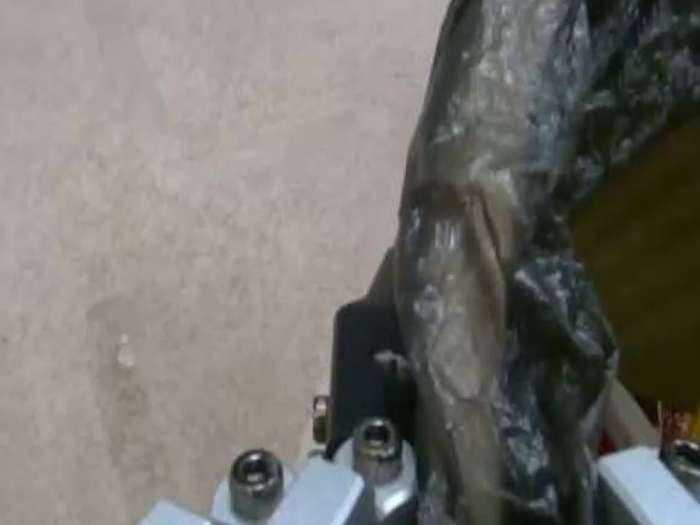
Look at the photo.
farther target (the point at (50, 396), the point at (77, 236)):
point at (77, 236)
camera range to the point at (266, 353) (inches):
19.7
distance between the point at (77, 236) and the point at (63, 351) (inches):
4.4
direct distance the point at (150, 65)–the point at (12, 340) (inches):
14.1
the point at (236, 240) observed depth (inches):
22.9
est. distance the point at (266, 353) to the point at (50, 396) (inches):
6.8
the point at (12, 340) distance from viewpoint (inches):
19.5
